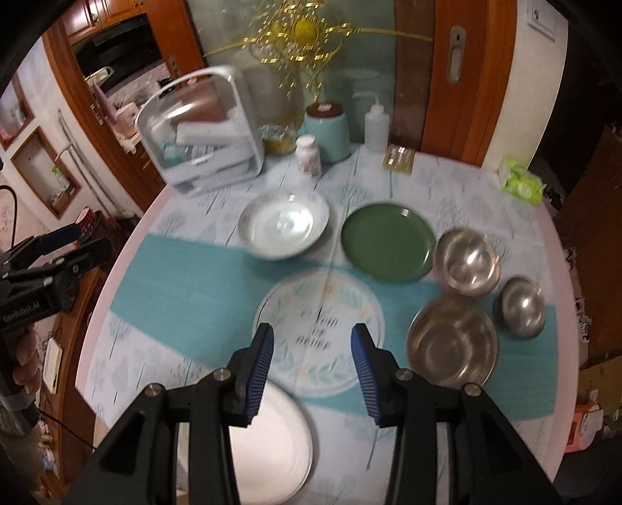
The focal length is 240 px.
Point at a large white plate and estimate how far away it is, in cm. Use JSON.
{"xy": [282, 223], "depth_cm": 46.3}
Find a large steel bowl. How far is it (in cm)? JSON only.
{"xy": [467, 269], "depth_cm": 33.6}
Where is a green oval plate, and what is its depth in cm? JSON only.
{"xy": [387, 241], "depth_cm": 41.4}
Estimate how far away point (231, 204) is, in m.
0.52
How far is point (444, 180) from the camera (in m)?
0.48
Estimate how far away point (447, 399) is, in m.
0.07
